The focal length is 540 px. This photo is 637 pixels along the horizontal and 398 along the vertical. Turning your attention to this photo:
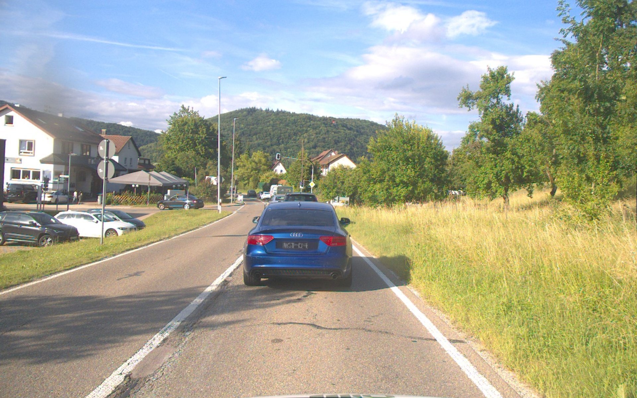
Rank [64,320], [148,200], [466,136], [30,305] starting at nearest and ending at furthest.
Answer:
[64,320] → [30,305] → [466,136] → [148,200]

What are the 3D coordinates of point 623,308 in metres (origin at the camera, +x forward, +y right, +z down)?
(6.42, 3.60, 1.29)

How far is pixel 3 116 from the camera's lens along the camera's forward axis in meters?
60.9

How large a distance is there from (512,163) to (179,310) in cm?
2851

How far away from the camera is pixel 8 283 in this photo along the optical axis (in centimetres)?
881

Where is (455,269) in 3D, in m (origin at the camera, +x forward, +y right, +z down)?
(9.53, 2.33, 1.25)

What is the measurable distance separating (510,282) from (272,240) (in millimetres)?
3600

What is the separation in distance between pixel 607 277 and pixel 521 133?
2536 centimetres

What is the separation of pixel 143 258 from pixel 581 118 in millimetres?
11789

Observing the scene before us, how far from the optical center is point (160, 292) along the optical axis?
843cm

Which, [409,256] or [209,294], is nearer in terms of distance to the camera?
[209,294]

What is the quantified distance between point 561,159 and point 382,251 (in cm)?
631

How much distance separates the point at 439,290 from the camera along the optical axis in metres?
8.11

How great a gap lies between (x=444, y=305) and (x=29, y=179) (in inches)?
2562

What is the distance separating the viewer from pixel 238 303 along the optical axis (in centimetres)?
758

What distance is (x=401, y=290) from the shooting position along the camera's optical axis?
8.81 m

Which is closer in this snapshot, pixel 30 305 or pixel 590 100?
pixel 30 305

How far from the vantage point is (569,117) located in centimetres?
1441

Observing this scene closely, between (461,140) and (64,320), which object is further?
(461,140)

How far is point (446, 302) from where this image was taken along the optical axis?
7467mm

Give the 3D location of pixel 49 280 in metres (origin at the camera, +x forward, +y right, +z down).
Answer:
(9.44, -4.82, 1.42)

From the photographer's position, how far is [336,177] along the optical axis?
74.7 m

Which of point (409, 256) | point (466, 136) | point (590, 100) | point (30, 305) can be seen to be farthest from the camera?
point (466, 136)
